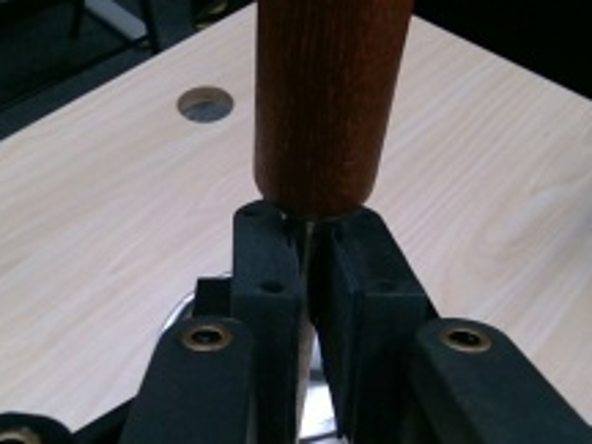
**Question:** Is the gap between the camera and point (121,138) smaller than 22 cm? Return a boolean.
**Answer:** False

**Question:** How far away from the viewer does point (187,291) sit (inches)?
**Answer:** 16

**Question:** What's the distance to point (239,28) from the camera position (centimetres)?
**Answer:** 60

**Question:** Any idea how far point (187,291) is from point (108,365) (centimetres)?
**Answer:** 7

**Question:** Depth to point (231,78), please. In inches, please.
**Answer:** 22

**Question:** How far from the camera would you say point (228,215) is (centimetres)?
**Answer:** 44

